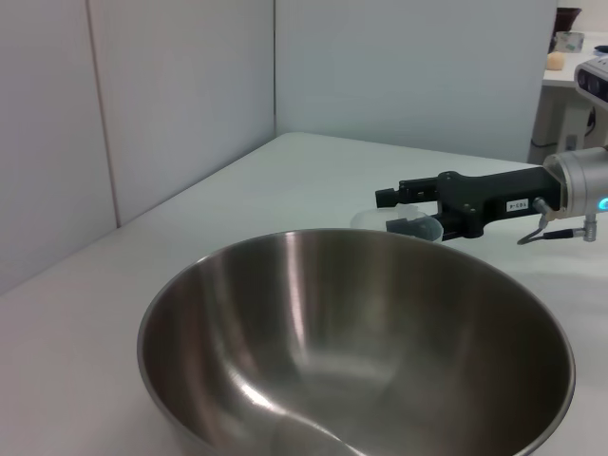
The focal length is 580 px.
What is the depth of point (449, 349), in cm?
38.0
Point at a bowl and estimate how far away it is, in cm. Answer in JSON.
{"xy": [286, 314], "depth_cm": 40.6}
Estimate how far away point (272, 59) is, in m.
0.866
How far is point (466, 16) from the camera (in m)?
0.797
